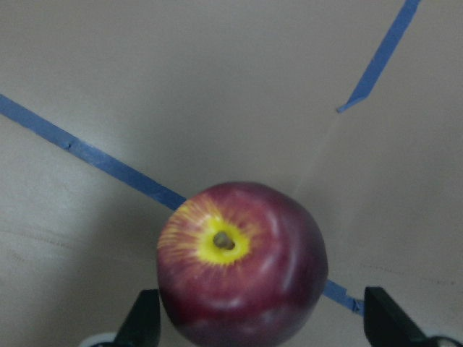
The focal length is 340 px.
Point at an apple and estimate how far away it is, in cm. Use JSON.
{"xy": [243, 265], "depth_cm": 14.1}
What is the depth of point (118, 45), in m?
0.20
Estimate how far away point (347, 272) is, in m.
0.21
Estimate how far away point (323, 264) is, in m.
0.17
